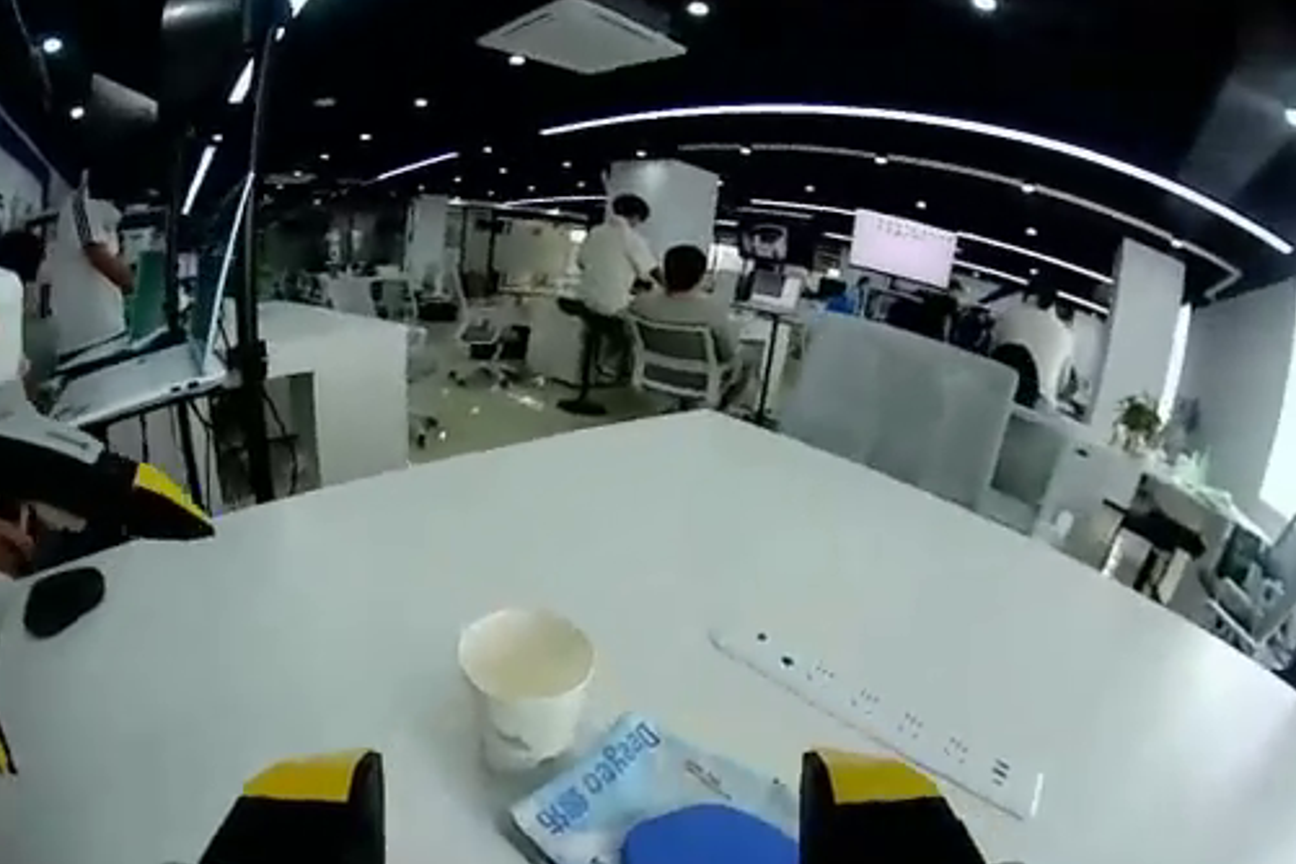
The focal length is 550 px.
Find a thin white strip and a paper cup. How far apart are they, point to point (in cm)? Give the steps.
Thin white strip: at (715, 109), depth ≈ 357.0 cm
Paper cup: at (523, 658), depth ≈ 28.7 cm
Gap in the image plane ≈ 365.8 cm
Depth gap = 357.0 - 28.7 = 328.3 cm
Distance = sqrt(gap in the image plane^2 + depth gap^2) = sqrt(365.8^2 + 328.3^2) = 491.5 cm
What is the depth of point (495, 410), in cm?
379.3
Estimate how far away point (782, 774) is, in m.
0.31
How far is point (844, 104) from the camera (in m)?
2.87
